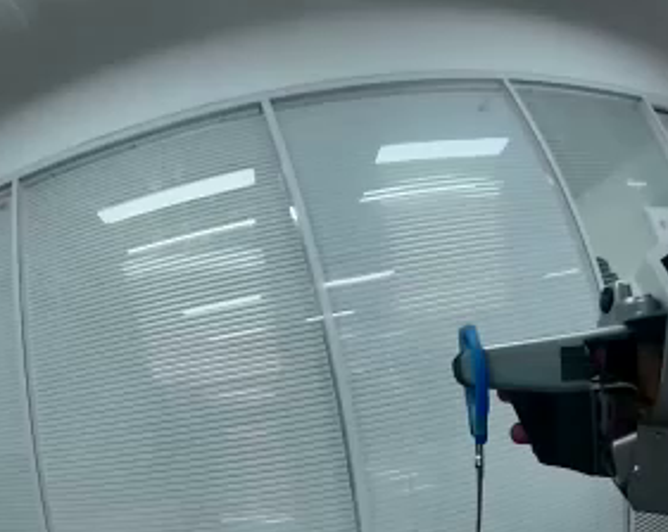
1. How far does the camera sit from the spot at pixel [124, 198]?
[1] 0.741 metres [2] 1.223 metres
2
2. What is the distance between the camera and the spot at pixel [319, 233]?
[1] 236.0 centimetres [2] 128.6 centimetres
2
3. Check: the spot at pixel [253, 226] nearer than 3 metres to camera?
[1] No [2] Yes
2
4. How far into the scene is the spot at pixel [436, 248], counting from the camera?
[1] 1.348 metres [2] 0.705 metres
1
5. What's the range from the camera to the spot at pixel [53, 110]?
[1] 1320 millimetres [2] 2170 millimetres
1
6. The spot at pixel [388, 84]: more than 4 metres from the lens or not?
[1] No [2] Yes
1
